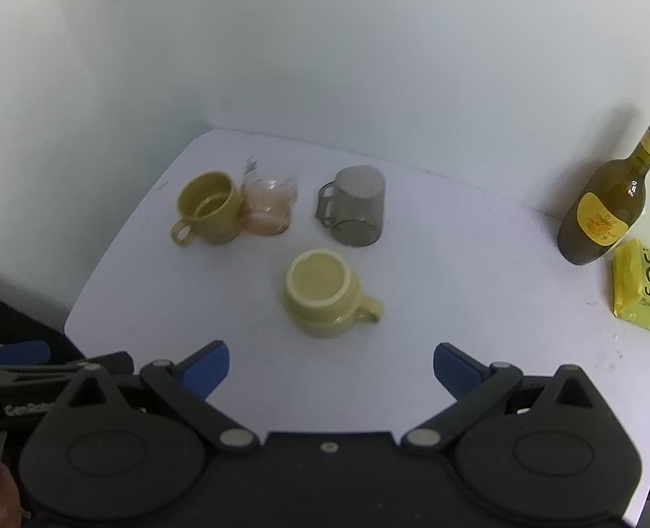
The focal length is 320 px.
From the viewpoint of this photo, the pale yellow cup at <323, 298> is 30.1 centimetres away.
From the viewpoint of this photo, the white table at <451, 266> is 38.2 centimetres away.
From the viewpoint of this photo, the spot at <185, 202> is 40.3 centimetres away.
From the viewpoint of this photo, the spot at <146, 406> is 7.4 centimetres away.
From the viewpoint of this photo, the spot at <356, 226> is 37.6 centimetres away.
